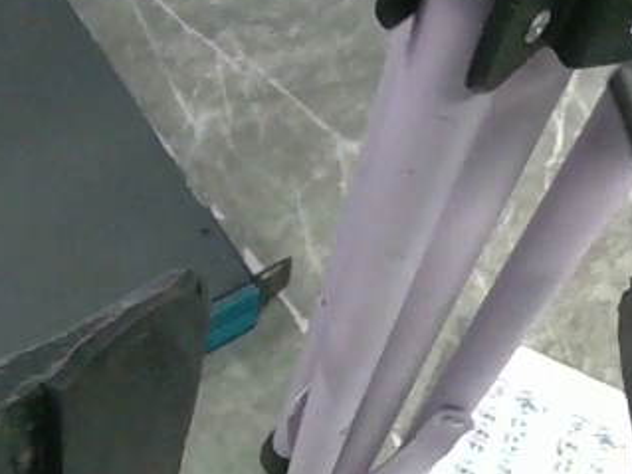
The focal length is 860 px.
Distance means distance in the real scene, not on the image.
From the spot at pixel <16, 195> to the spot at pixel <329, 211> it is 146 mm.
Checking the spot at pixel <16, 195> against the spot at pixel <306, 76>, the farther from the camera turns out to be the spot at pixel <306, 76>.
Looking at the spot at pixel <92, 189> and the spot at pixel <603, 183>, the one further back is the spot at pixel <92, 189>.
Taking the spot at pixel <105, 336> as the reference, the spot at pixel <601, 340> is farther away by 303 mm.
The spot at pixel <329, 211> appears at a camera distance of 444 mm.
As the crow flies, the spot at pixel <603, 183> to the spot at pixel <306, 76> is 312 mm.
